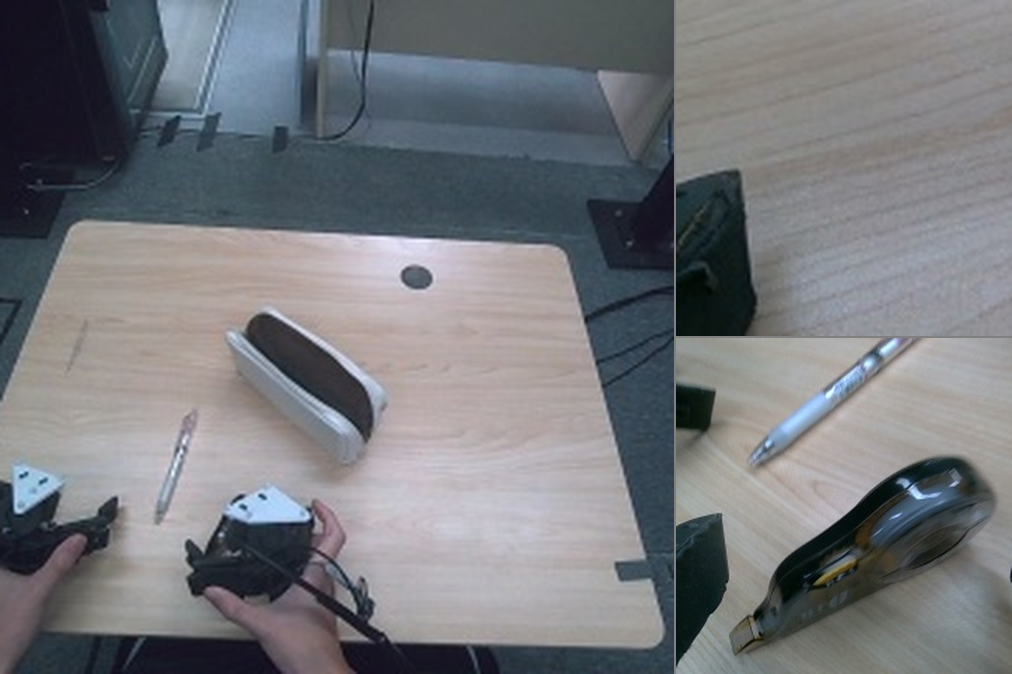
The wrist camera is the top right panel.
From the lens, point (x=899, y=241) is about 107mm away.
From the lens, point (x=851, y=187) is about 113mm away.
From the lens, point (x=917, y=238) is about 106mm away.
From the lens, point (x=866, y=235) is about 108mm away.
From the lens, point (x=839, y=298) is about 103mm away.
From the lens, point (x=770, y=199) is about 114mm away.
